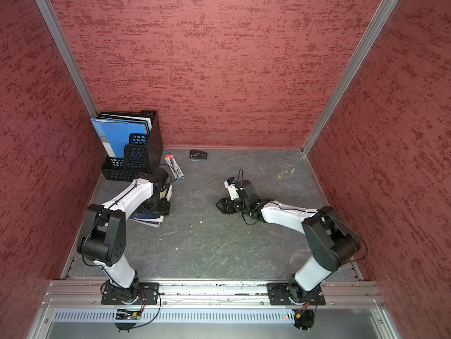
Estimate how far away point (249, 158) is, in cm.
119.1
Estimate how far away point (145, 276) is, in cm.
79.7
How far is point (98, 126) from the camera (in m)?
0.910
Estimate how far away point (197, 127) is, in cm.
114.3
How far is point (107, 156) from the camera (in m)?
1.067
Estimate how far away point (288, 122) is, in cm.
111.8
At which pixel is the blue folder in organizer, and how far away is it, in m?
(114, 135), 0.940 m
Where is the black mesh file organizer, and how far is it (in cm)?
(144, 151), 88.2 cm
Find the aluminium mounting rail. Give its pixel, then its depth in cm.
(192, 295), 76.8 cm
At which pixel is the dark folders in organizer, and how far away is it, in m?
(119, 116), 0.926 m
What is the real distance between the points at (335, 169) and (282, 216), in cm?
62.4
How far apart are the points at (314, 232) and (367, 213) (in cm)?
53.7
